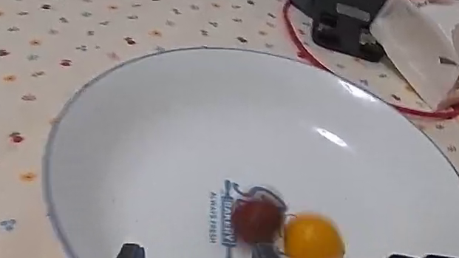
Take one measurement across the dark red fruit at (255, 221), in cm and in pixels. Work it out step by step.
True size ~ 2.3 cm
Edges: (231, 221), (282, 221)
Size in the image = 282 - 231 = 51 px
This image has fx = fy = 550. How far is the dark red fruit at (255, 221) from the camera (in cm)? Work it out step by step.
Distance = focal length * true size / size in the image = 550 * 2.3 / 51 = 24.8 cm
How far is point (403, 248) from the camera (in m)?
0.260
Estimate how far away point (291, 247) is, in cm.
24.2
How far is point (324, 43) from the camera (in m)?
0.436
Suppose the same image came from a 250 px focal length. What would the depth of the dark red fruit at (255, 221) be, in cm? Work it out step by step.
Distance = focal length * true size / size in the image = 250 * 2.3 / 51 = 11.3 cm
